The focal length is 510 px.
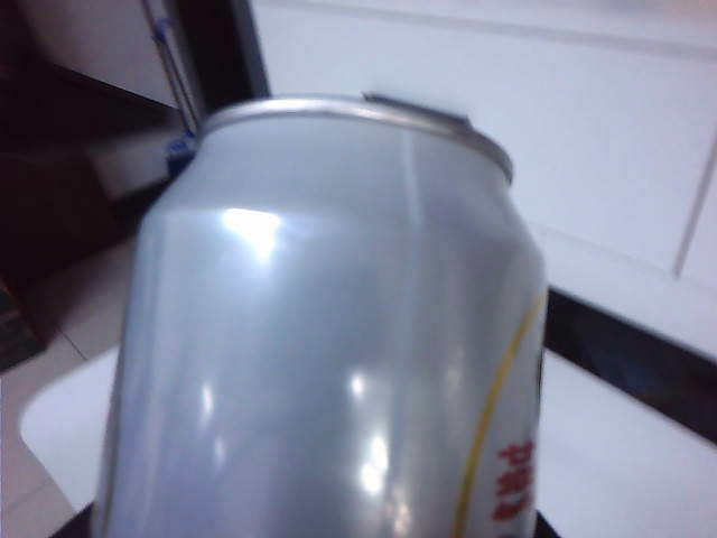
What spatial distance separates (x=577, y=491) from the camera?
1.441 feet

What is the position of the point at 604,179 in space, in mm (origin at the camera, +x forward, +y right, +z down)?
(464, 217, -79)

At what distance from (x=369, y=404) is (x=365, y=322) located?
0.037ft

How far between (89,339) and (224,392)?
196.0 centimetres

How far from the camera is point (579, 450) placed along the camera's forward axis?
469 mm

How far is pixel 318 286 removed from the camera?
72mm

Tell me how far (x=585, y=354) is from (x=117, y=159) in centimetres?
215.9

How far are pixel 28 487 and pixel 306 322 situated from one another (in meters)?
1.631

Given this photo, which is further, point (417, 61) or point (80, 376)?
point (80, 376)

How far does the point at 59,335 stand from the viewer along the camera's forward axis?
1801mm

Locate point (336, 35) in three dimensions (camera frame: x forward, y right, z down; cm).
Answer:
(62.5, -3.5, -28.3)

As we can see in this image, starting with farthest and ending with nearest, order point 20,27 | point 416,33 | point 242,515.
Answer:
point 20,27 > point 416,33 > point 242,515

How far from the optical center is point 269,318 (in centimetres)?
7.1

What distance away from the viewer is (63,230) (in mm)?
2050

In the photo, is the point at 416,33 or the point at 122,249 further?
the point at 122,249

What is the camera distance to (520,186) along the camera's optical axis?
21.18 inches

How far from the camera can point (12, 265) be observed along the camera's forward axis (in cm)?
195.7

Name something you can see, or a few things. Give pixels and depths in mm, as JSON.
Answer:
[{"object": "white tabletop", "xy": [627, 448], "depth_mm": 465}]
